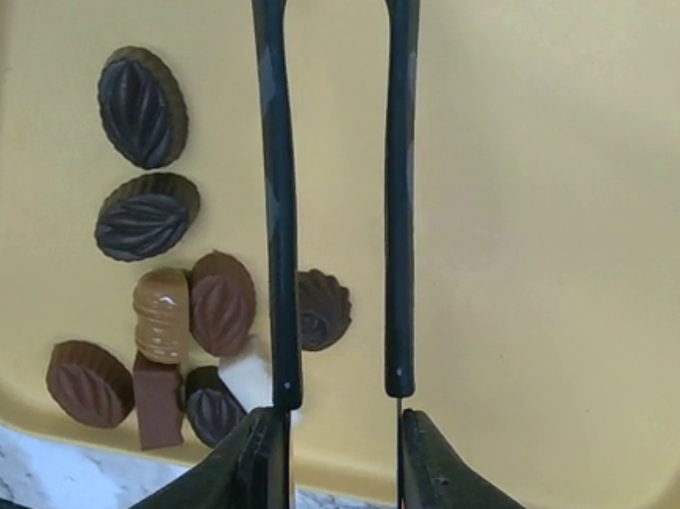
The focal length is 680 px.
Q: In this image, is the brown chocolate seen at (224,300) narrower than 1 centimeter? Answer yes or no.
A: No.
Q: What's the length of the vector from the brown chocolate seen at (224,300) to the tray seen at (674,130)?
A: 16.4 centimeters or so.
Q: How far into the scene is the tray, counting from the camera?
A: 23.0 centimeters from the camera.
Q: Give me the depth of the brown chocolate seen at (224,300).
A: About 23.2 centimeters from the camera.
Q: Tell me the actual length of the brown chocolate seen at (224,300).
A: I'd guess 3.6 centimeters.
